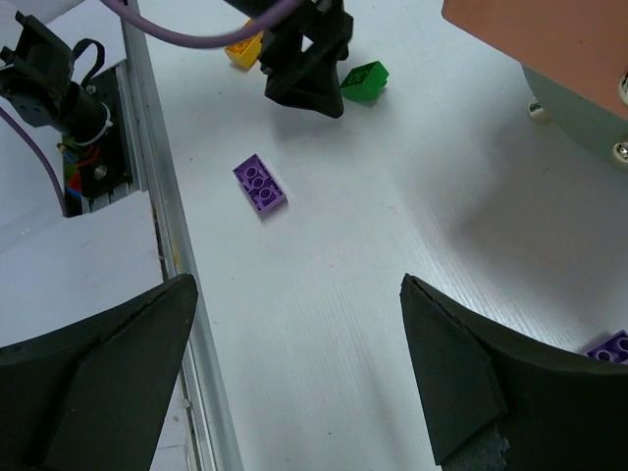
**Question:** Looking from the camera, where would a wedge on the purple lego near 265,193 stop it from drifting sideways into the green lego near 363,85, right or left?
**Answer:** right

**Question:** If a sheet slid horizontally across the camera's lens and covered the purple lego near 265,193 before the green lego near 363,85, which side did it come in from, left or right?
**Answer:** left

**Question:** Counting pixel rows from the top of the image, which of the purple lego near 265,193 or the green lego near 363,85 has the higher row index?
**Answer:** the purple lego

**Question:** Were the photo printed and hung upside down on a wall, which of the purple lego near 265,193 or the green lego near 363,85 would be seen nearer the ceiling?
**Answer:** the purple lego

